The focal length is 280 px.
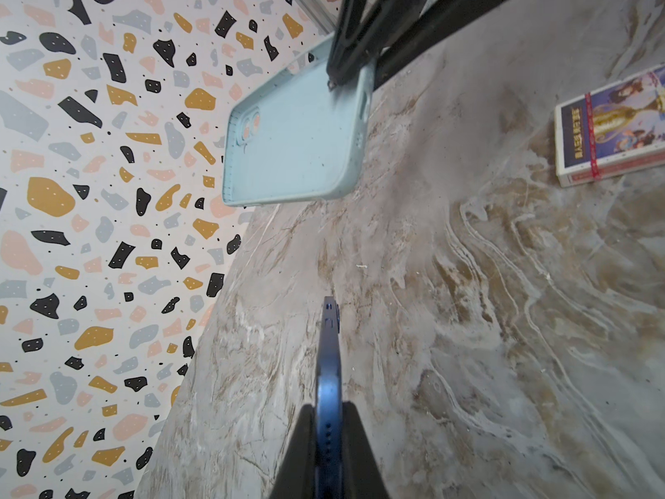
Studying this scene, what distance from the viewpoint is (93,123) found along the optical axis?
505 millimetres

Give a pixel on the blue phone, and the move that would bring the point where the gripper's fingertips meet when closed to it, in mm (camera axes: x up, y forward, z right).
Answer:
(329, 367), offset (20, -4, 2)

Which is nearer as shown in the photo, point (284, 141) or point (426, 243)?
point (284, 141)

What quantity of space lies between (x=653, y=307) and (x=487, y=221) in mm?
113

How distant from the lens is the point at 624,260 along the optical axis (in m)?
0.180

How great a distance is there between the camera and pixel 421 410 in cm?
23.0

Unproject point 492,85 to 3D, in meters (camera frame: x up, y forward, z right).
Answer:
(0.157, 0.302, 0.165)

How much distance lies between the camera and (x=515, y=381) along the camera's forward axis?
19.3 cm

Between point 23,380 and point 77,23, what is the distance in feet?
1.935

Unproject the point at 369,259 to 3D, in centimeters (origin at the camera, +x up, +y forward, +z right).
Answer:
(-1.2, 33.6, 4.3)

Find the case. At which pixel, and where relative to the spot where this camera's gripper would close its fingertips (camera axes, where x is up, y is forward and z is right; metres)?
[298, 138], offset (0.115, 0.073, -0.017)

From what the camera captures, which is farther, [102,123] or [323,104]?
[102,123]

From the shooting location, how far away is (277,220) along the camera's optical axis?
552 millimetres

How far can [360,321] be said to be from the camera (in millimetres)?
309

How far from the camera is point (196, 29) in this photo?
22.97 inches

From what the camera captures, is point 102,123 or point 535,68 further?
point 102,123

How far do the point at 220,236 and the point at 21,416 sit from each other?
0.467 m

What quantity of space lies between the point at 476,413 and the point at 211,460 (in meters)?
0.414

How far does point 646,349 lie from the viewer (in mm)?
159
